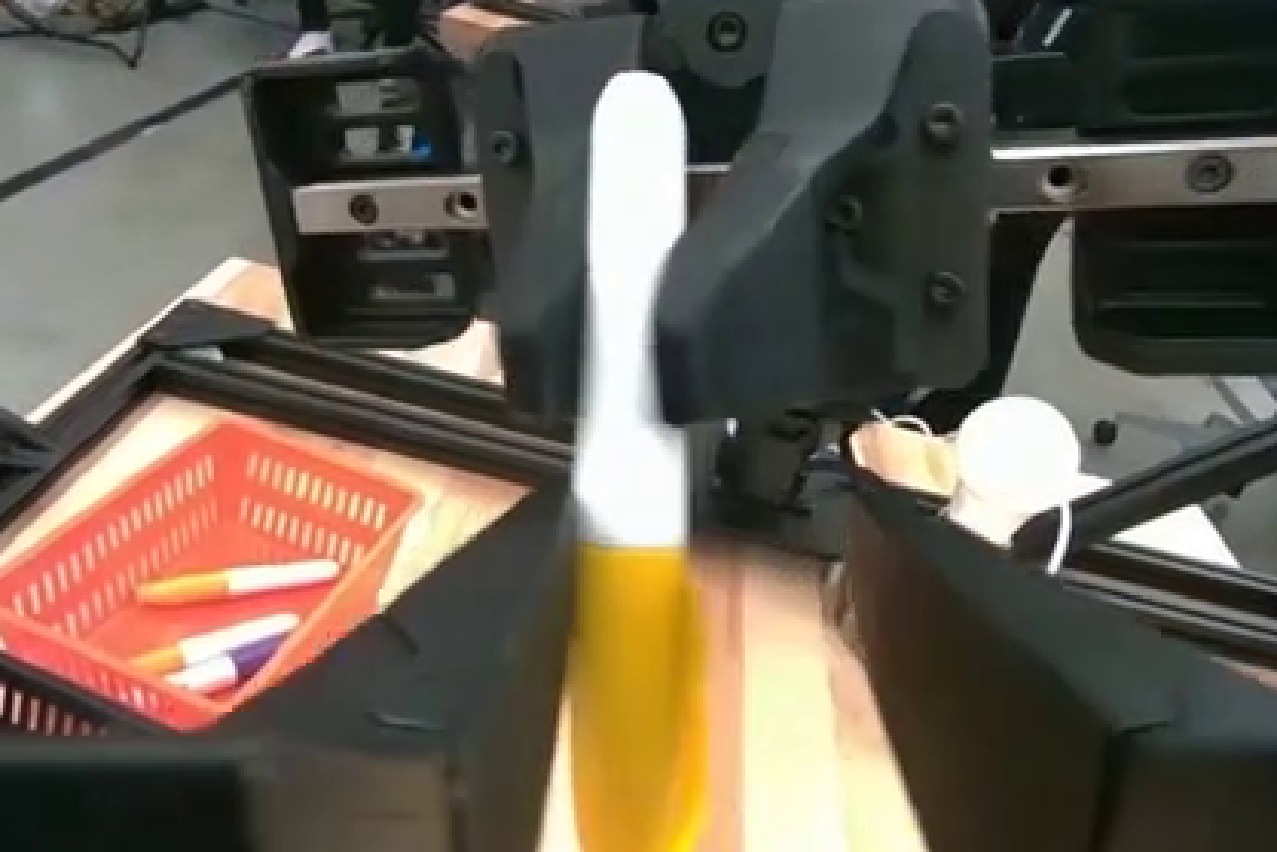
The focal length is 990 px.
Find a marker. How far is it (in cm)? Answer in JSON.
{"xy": [640, 633], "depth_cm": 9.9}
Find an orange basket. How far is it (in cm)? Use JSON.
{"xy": [245, 499], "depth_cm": 49.3}
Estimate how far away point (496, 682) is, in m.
0.07
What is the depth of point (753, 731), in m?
0.46
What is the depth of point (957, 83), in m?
0.14
